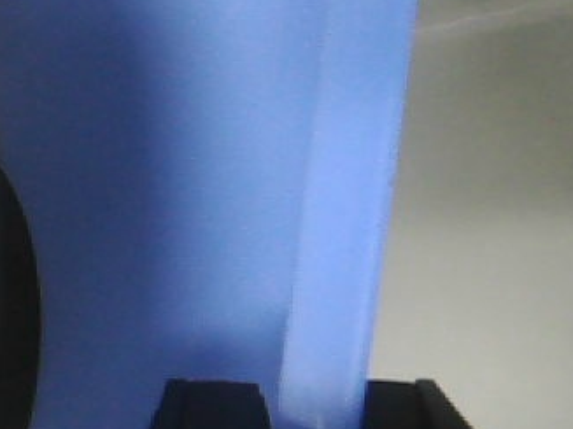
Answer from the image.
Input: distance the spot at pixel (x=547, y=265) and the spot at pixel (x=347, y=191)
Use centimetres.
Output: 110.2
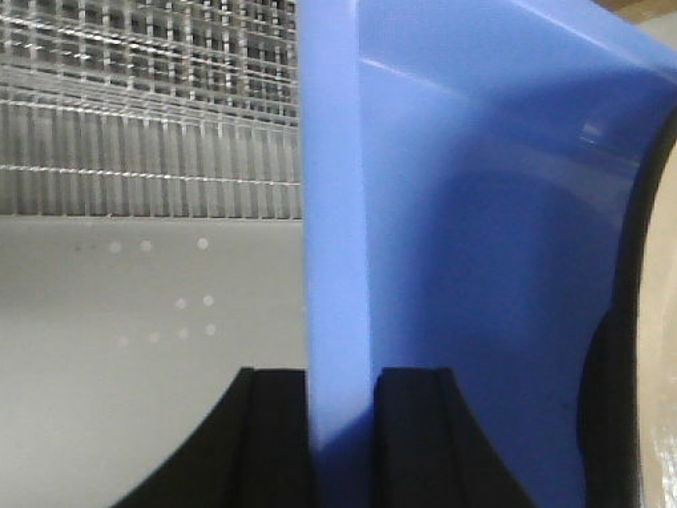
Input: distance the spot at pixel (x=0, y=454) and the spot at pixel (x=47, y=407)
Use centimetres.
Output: 8.6
